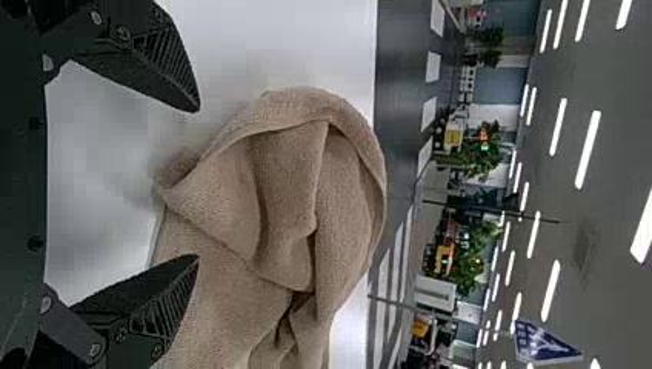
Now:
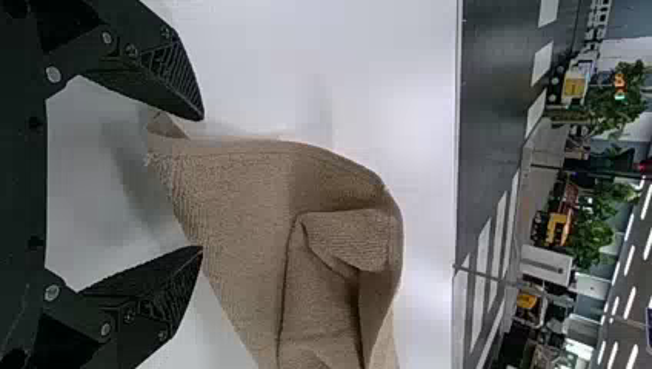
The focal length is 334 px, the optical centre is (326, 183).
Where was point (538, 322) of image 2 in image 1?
[430, 348]
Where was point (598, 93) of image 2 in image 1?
[470, 143]
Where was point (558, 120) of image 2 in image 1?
[442, 164]
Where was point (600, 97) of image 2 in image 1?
[471, 147]
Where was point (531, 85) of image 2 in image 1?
[420, 131]
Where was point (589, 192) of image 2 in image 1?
[466, 228]
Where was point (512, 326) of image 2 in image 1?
[408, 355]
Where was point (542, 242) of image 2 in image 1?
[431, 272]
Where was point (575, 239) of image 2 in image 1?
[457, 269]
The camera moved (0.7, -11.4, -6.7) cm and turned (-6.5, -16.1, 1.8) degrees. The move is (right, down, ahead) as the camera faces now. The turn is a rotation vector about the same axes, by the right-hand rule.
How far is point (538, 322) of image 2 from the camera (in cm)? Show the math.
In image 1: (430, 348)
Lens distortion: small
Corrected for the turn = (430, 348) rotated by (6.5, 16.1, -1.8) degrees = (543, 317)
Disparity in x = 543 - 538 = 5 px, too small to triangulate
Depth ≈ 769.7 cm
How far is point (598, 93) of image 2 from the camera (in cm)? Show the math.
In image 1: (470, 143)
Lens distortion: small
Corrected for the turn = (470, 143) rotated by (6.5, 16.1, -1.8) degrees = (604, 85)
Disparity in y = 85 - 93 = -8 px, too small to triangulate
Depth ≈ 728.4 cm
